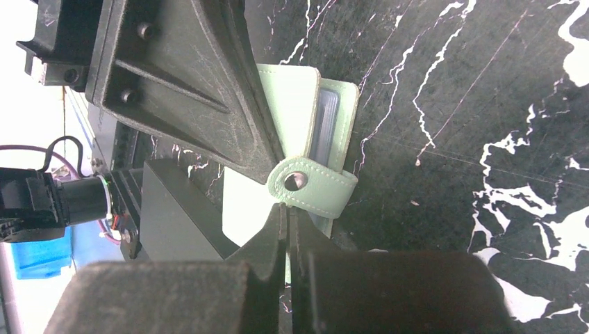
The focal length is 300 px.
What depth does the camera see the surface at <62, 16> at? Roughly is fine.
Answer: That's 11cm.
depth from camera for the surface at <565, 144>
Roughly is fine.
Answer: Close to 9cm.
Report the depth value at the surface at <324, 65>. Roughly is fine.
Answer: 15cm, roughly.
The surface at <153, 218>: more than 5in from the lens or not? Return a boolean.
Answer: True
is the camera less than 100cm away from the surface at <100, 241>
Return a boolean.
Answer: True
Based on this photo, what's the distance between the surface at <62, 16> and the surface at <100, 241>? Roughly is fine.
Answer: That's roughly 56cm.
